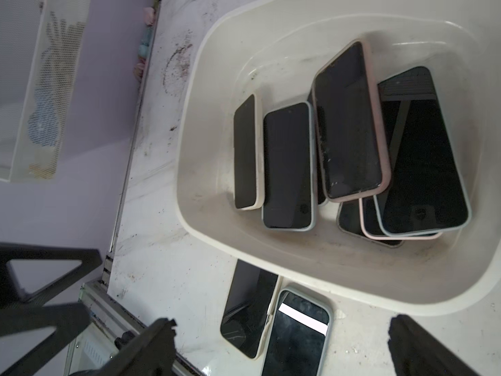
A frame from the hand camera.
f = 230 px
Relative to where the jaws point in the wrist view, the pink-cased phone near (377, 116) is 0.06 m up.
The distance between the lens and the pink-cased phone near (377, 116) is 0.22 m.
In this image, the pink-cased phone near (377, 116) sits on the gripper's right.
